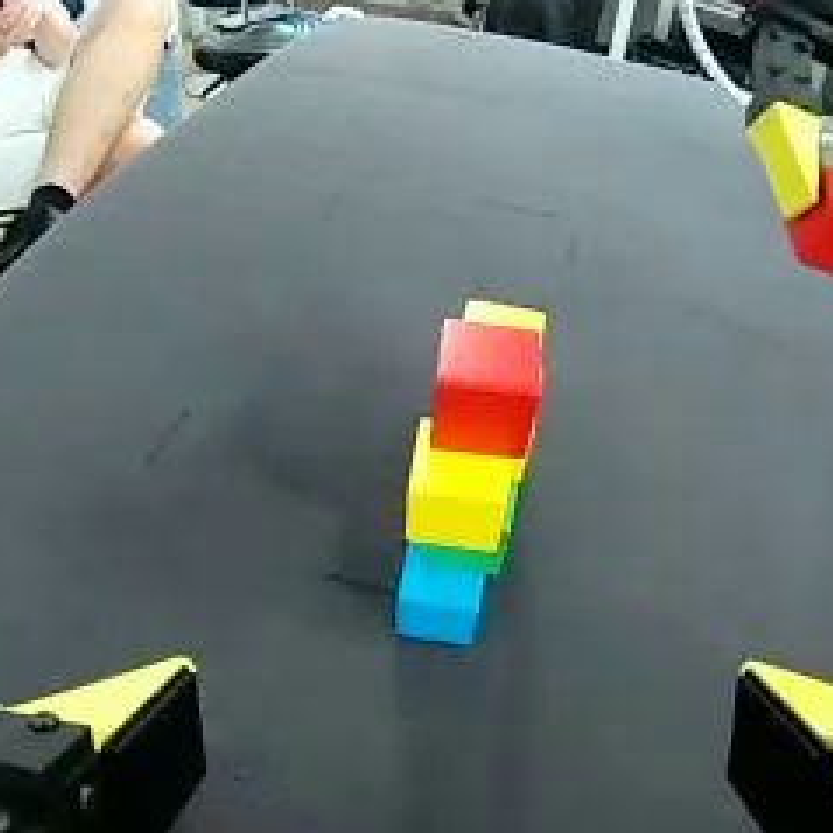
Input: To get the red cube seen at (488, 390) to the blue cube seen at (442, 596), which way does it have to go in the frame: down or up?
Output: down
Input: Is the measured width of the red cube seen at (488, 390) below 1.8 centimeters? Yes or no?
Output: no
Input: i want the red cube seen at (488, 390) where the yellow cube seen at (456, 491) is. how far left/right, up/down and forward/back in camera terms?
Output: left by 0.9 centimeters, down by 3.0 centimeters, forward by 0.9 centimeters
